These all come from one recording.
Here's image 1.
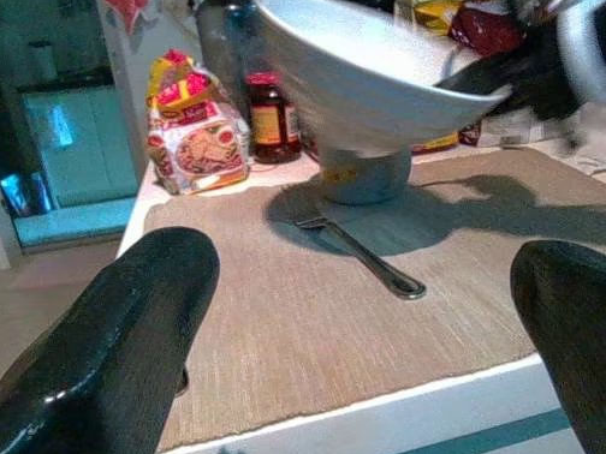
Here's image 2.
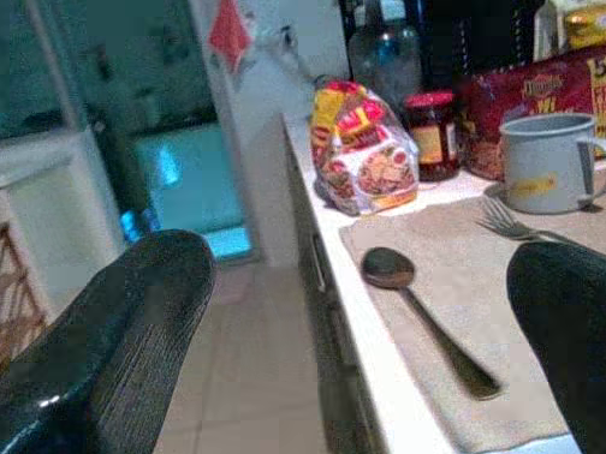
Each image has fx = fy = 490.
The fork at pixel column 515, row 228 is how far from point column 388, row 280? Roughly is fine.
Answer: That's roughly 14 centimeters.
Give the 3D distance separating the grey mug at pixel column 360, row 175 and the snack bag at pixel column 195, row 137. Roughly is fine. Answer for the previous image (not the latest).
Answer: Somewhere around 19 centimeters.
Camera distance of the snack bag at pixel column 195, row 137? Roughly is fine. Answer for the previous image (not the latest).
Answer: 51 centimeters from the camera.
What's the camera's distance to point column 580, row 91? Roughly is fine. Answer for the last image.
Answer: I'd say 52 centimeters.
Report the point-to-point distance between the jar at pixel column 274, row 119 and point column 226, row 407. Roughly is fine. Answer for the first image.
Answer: That's roughly 41 centimeters.
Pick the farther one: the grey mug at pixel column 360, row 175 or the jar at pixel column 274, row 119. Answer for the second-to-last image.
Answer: The jar lies farther out.
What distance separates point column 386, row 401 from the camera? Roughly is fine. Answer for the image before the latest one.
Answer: It's 22 centimeters away.
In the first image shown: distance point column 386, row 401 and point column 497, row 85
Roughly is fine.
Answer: Around 19 centimeters.
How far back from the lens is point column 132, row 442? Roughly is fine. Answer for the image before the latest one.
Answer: Roughly 7 centimeters from the viewpoint.
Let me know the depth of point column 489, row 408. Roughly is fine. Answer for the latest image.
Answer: It's about 23 centimeters away.
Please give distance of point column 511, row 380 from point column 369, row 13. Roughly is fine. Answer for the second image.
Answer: My estimate is 49 centimeters.
